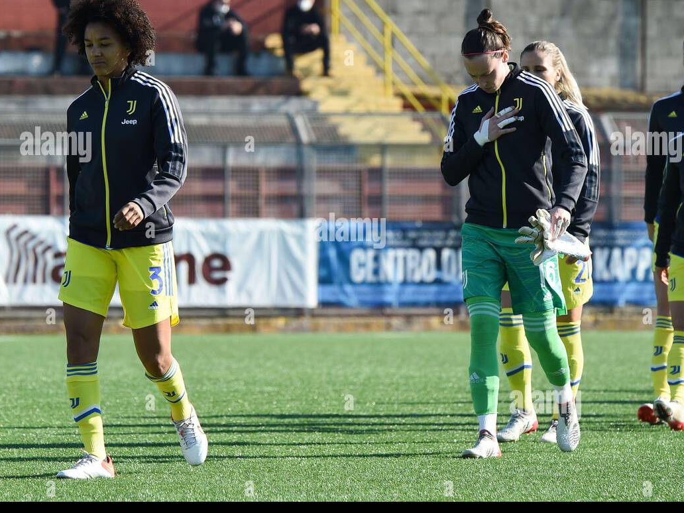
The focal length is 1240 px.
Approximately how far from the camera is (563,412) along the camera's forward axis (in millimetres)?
6388

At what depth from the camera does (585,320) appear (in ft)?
57.6

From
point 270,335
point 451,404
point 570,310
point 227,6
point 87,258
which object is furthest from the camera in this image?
point 227,6

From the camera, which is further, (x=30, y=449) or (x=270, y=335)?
(x=270, y=335)

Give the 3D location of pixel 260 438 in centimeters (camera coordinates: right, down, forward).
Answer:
(-47, 105, 712)

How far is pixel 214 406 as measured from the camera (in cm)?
869

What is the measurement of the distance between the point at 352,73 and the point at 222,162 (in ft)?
19.9

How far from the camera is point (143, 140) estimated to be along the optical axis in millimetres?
5809

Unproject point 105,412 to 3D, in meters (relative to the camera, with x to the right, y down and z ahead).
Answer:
(-1.58, 1.05, 8.31)

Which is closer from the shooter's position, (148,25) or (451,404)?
(148,25)

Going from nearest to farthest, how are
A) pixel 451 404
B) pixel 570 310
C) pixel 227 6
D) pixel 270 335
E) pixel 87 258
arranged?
1. pixel 87 258
2. pixel 570 310
3. pixel 451 404
4. pixel 270 335
5. pixel 227 6

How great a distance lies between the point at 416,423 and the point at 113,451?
2055 millimetres

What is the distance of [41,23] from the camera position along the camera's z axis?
25.0 metres

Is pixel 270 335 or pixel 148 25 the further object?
pixel 270 335

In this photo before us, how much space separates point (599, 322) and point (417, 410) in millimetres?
9647

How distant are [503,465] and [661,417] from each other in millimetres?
1525

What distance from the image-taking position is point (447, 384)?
10.2m

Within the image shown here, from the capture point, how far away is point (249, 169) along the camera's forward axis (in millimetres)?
17889

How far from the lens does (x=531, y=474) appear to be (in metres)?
5.79

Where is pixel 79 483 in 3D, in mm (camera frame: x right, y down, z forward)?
(-1186, 1025, 5601)

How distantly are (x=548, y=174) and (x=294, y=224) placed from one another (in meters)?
10.8

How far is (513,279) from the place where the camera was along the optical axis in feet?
20.8

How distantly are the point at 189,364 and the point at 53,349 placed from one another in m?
2.49
